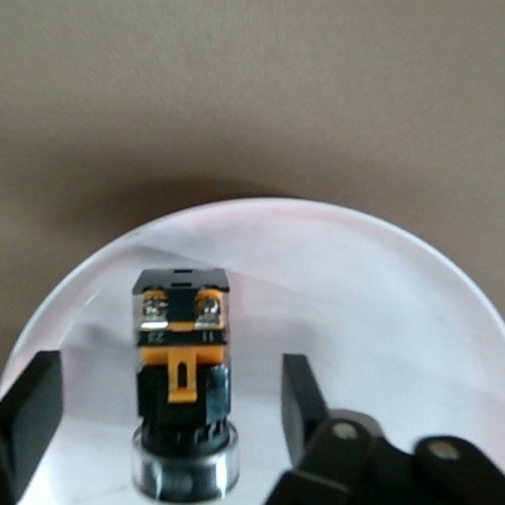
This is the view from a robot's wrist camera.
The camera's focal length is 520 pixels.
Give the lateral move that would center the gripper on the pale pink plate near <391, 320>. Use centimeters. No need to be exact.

Should be 8 centimeters to the right.

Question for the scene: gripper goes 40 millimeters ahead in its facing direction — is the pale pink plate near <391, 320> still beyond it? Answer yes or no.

No

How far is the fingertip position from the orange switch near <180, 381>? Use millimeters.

Distance is 11 millimeters.

